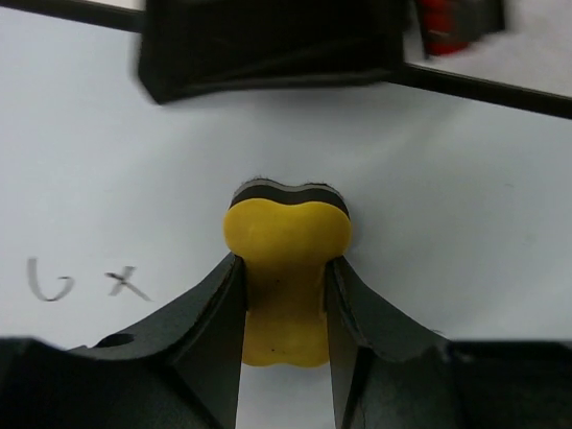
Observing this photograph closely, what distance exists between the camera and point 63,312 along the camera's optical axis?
0.191 meters

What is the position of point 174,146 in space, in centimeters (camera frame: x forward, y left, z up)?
(14.2, 3.8, 2.3)

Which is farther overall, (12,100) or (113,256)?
(113,256)

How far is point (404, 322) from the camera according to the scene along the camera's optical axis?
3.37 inches

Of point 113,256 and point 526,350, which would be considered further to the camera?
point 113,256

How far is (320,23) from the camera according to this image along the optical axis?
9.0cm

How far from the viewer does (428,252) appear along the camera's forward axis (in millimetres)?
147

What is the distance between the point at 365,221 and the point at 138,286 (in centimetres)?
10.0

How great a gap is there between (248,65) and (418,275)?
0.318 ft

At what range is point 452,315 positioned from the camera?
15.9 centimetres

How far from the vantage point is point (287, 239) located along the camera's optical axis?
0.418 feet

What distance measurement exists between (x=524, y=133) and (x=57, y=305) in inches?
7.88

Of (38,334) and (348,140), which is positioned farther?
(38,334)

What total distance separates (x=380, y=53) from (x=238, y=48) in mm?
39

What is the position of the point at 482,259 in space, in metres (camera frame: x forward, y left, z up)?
(0.145, -0.071, -0.016)

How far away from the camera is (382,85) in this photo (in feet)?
0.402

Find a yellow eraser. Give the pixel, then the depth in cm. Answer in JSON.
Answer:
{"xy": [285, 270], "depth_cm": 12.1}

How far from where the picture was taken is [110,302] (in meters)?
0.183
